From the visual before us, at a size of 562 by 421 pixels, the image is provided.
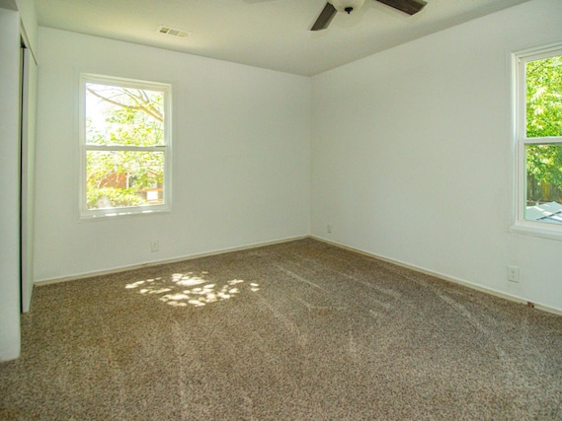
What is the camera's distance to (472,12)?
2.92 metres

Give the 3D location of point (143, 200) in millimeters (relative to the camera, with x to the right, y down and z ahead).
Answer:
(-1610, -116, 4034)

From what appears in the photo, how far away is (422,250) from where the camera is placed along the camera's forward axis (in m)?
3.71

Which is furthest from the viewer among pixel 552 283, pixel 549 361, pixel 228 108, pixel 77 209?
pixel 228 108

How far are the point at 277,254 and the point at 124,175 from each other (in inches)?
80.9

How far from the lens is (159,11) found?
2991 mm

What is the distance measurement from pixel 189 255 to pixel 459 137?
335 cm

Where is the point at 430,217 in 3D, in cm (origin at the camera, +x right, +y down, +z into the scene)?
(161, 7, 361)

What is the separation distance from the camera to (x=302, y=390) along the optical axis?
1.80 metres

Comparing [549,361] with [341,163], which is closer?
[549,361]

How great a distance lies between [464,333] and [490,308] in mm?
599

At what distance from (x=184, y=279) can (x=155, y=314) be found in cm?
81

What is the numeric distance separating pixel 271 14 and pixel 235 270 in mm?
2597

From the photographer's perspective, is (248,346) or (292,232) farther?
(292,232)

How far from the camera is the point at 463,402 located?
1679 mm

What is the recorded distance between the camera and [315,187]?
208 inches

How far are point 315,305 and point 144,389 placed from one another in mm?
1482

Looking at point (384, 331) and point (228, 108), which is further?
point (228, 108)

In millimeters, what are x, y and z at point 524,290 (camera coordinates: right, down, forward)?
(2092, 686, 2843)

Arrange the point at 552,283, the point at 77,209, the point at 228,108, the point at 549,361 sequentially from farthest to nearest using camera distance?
the point at 228,108
the point at 77,209
the point at 552,283
the point at 549,361

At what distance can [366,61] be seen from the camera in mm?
4242

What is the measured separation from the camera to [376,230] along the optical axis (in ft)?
14.0

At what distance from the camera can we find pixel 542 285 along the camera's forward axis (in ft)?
8.99
